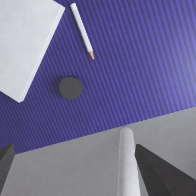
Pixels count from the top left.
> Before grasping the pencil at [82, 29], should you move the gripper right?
Yes.
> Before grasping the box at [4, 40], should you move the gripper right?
No.
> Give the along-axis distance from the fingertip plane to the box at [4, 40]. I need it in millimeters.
Around 309 millimeters.
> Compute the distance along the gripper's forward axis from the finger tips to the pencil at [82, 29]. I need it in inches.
Around 11.1 inches.
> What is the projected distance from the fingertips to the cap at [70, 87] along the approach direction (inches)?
Around 10.3 inches.
